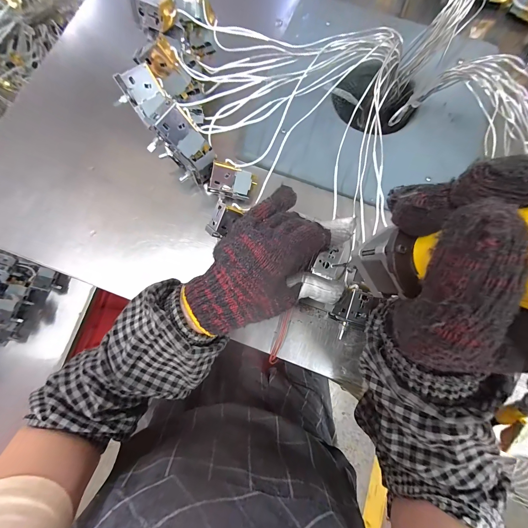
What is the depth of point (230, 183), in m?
0.322
